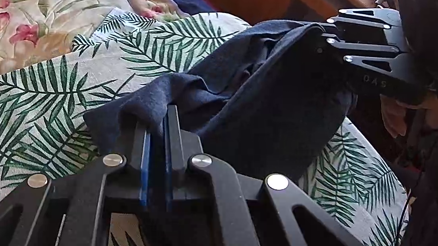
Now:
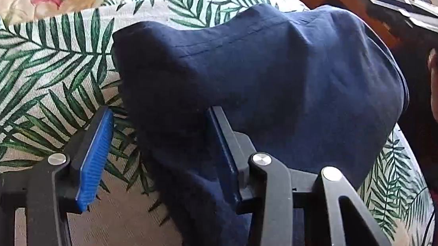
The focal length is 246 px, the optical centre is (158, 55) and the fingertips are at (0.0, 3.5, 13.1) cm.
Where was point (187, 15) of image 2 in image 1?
[136, 52]
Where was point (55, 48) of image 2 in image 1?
[35, 91]
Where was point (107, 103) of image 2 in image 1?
[76, 129]
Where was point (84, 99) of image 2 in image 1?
[60, 127]
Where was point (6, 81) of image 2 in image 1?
[2, 119]
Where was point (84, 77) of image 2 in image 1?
[58, 111]
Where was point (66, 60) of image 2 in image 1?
[44, 100]
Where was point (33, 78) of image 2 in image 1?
[22, 115]
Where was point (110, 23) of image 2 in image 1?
[74, 67]
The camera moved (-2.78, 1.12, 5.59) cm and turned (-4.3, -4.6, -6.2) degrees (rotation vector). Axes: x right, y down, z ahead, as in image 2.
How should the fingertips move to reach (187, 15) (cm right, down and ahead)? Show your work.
In image 1: (136, 52)
Lens distortion: small
With the camera's turn undone = (136, 52) rotated by (4.3, 4.6, 6.2) degrees = (157, 32)
Disparity in x = 157 - 187 = -30 px
Pixels from centre = 157 - 158 = -1 px
Depth = (focal length · move right - pixels from centre · move ahead) / disparity = (246 · (-2.78) - (-1) · 5.59) / (-30) = (-683.88 - (-5.59)) / (-30) = -678.29 / (-30) = 22.6 cm
Right of the camera = (x - centre x) · depth / focal length = (187 - 158) · 22.6 / 246 = 2.7 cm
Down from the camera = (y - centre y) · depth / focal length = (15 - 55) · 22.6 / 246 = -3.7 cm
Offset = (right, down, depth) - fingertips = (2.7, -3.7, 22.6) - (0.0, 3.5, 13.1) = (2.7, -7.2, 9.5) cm
Would closing now pinch that exact spot? no
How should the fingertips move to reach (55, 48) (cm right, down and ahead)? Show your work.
In image 1: (35, 91)
Lens distortion: too large to triangulate
Depth by eye ≈ 16.9 cm
Right of the camera ≈ -7.6 cm
Down from the camera ≈ -0.5 cm
Offset = (right, down, depth) - fingertips = (-7.6, -0.5, 16.9) - (0.0, 3.5, 13.1) = (-7.6, -4.0, 3.8) cm
Would closing now pinch that exact spot? no
